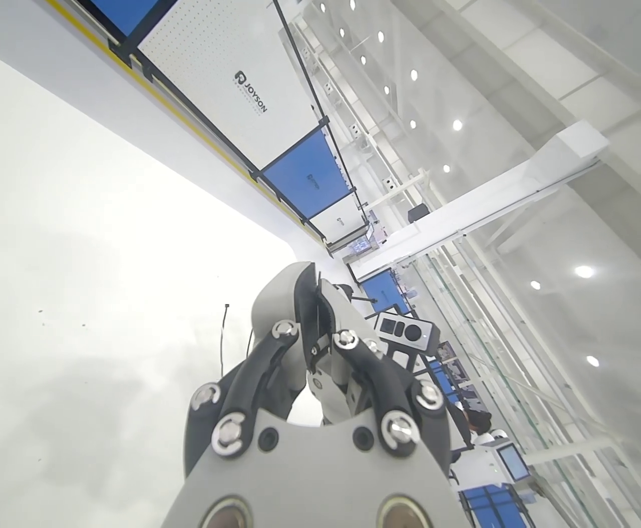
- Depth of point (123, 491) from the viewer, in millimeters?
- 171 millimeters.
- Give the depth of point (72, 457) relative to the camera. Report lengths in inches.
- 6.1 inches.
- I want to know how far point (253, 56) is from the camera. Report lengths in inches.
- 60.8 inches.
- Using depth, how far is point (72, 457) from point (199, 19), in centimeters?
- 212.7 centimeters.
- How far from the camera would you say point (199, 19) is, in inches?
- 51.9 inches.
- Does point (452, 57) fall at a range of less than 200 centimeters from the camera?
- No.
